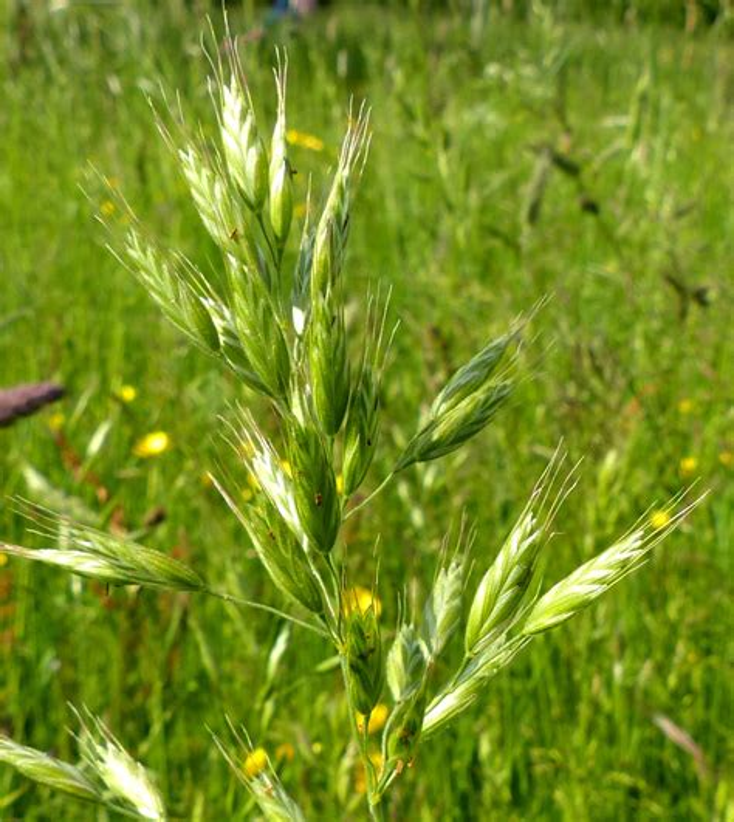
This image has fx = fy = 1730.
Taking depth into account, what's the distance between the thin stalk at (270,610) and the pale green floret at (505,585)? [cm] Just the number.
3
